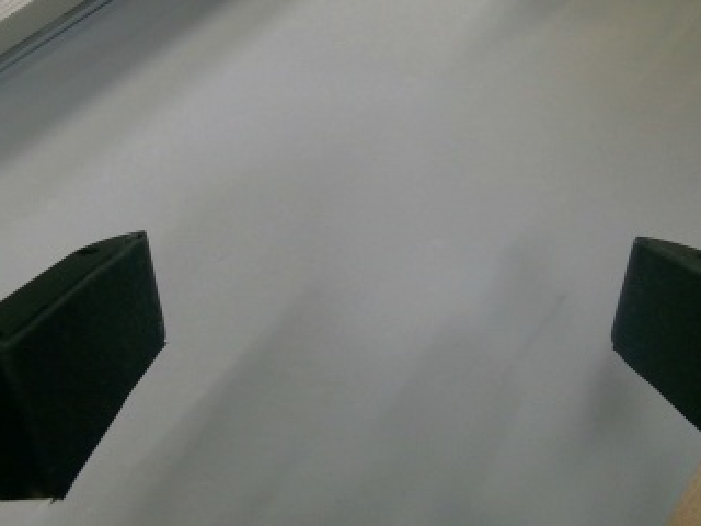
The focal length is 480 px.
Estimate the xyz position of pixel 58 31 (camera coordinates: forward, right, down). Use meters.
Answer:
(0.185, -0.114, -0.090)

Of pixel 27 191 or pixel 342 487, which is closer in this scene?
pixel 342 487

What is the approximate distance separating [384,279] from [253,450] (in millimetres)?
56

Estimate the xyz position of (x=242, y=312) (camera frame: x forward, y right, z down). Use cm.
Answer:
(13.2, -3.0, 1.4)

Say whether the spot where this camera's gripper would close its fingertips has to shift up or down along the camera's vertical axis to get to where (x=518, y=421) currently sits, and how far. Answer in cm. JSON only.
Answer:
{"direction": "down", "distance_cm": 3.7}

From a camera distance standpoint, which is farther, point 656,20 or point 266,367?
point 656,20

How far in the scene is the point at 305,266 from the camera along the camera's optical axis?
0.451ft

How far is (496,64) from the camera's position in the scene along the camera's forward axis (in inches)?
6.62

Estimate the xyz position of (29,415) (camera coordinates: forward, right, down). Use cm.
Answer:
(6.1, -4.1, 2.0)

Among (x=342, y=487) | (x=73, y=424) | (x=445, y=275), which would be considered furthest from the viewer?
(x=445, y=275)

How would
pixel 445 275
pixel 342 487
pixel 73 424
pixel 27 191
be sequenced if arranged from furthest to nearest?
1. pixel 27 191
2. pixel 445 275
3. pixel 342 487
4. pixel 73 424

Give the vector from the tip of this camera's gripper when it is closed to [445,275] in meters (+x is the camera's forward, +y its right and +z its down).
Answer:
(0.022, 0.016, 0.001)

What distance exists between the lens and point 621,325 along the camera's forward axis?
0.291 feet

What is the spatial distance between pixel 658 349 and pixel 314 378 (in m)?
0.077

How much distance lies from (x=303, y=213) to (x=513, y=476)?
0.090m

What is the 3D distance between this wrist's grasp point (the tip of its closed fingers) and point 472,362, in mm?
33

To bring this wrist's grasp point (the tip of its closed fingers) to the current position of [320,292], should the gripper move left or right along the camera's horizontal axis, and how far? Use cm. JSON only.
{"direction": "left", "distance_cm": 1.9}

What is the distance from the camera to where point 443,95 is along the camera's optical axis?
16.3cm

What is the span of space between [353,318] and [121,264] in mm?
64

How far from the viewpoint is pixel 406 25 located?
179 millimetres

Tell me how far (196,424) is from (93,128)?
0.111 metres

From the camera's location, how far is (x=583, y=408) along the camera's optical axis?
11.6cm

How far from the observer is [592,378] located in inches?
4.67

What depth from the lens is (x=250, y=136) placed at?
6.28 inches

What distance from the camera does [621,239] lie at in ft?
0.445

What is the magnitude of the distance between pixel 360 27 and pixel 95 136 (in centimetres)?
10.4

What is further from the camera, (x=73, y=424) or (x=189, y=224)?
(x=189, y=224)
